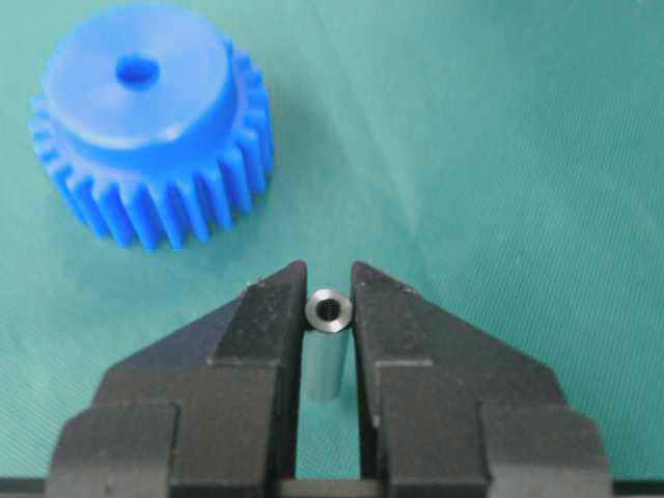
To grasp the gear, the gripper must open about 79 millimetres.
